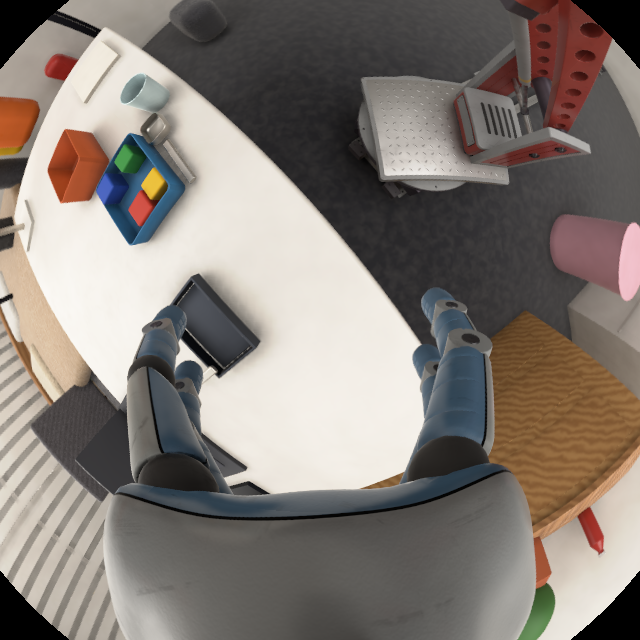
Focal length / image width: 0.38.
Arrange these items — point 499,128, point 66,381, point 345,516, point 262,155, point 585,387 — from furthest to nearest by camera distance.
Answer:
point 66,381 > point 585,387 > point 499,128 > point 262,155 > point 345,516

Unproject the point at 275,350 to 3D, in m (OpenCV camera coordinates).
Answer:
(-0.069, 0.047, 0.371)

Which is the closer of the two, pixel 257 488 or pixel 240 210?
pixel 240 210

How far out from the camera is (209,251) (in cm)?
31.9

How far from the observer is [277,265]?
1.049ft

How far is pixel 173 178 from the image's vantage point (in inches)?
10.14

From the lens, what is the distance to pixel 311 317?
1.131 ft

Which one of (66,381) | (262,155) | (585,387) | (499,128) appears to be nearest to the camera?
(262,155)

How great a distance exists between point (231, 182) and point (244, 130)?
0.911m

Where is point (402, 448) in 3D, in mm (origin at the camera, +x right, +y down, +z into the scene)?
(171, 266, 440)

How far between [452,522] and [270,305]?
336mm

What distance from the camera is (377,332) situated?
13.57 inches

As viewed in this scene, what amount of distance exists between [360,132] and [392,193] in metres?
0.297

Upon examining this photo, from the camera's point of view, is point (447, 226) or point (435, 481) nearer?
point (435, 481)

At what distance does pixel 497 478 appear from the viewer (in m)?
0.026

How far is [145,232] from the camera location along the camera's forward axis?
0.932 feet

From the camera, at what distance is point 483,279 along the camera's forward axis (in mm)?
1011

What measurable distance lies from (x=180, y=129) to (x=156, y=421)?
0.406 m

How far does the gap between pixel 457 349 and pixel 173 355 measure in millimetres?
107

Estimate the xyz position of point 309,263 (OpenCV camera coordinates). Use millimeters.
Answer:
(-14, -74, 315)

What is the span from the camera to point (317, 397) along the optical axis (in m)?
0.400

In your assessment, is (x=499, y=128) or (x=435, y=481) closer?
(x=435, y=481)

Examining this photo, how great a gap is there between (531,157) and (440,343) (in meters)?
0.764
